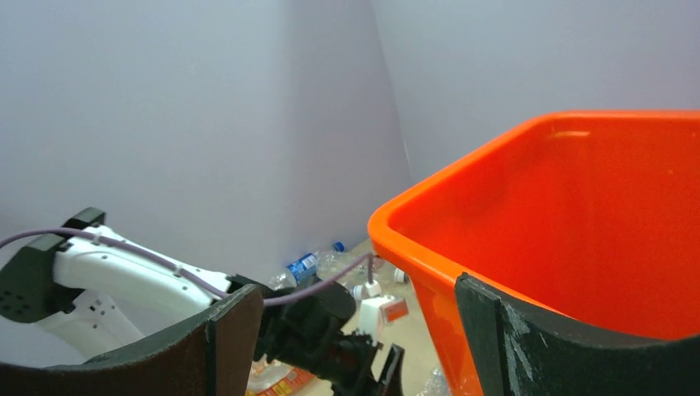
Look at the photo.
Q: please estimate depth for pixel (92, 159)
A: It's 66.1 cm away.
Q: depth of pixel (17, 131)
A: The depth is 59.7 cm.
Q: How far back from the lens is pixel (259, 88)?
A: The camera is 79.0 cm from pixel (259, 88).
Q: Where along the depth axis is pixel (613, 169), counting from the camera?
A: Estimated at 39.7 cm.
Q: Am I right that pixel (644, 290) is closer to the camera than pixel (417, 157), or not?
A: Yes.
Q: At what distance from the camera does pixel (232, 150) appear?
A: It's roughly 80.1 cm from the lens.
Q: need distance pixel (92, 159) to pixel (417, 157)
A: It comes to 80.0 cm.
